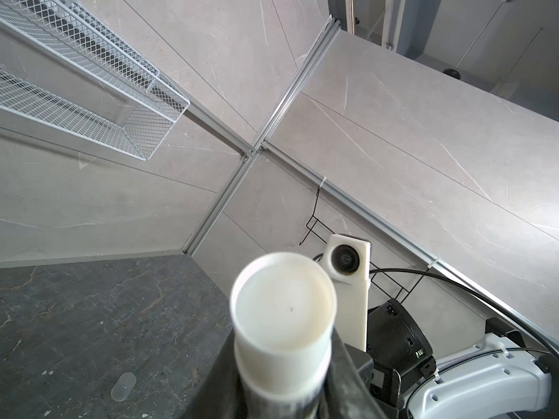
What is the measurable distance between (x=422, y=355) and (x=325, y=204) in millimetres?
560

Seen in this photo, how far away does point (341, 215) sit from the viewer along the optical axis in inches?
29.26

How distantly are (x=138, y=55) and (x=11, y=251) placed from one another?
41.5cm

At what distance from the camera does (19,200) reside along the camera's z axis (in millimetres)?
416

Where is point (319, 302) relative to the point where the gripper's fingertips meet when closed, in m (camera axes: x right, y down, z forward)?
(0.008, -0.026, -0.041)

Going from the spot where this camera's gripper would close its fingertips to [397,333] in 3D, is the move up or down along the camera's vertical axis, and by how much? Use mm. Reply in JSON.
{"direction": "down", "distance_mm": 65}

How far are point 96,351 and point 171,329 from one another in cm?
14.8

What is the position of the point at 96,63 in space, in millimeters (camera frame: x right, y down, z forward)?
(-274, -205, 345)

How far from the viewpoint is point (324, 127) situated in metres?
0.792

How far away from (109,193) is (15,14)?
327mm

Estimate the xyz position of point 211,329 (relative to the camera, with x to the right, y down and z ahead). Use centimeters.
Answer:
(-17.4, 28.8, 62.2)

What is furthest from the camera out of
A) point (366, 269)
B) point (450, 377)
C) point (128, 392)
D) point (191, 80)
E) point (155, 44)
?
point (191, 80)

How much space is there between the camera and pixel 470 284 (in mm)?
593

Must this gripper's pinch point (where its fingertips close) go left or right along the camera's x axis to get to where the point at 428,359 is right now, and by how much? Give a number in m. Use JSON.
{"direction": "right", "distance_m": 0.146}

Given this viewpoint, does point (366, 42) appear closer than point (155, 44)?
No

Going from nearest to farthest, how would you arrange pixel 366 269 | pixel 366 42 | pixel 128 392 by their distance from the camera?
pixel 366 269
pixel 128 392
pixel 366 42

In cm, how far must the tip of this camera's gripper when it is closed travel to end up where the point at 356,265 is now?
10.2

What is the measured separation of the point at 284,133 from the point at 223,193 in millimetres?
307

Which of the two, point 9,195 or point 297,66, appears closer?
point 9,195

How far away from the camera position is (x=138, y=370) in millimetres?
429

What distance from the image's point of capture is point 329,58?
2.655 feet

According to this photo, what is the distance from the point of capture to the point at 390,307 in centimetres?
24.8

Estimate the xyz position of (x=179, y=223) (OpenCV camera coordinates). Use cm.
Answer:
(-33.2, 4.1, 78.6)

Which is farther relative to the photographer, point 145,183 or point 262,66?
point 262,66

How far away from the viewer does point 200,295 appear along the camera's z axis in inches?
27.86

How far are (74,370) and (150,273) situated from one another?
28.6 centimetres

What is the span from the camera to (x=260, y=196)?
84.8cm
